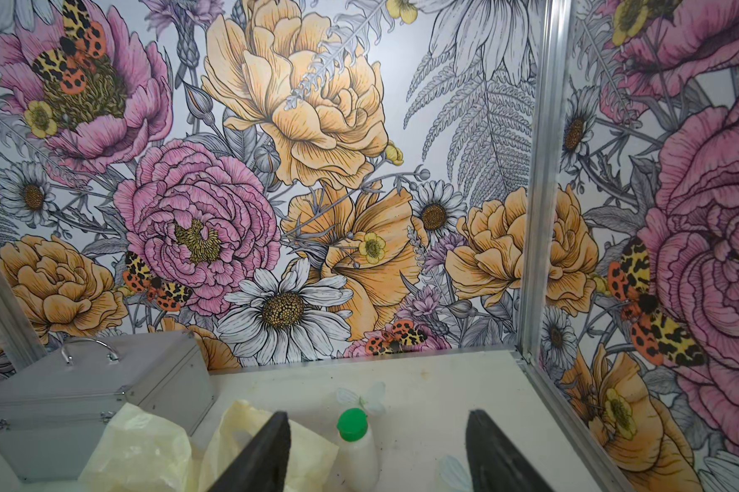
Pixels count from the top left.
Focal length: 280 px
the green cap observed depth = 15 inches
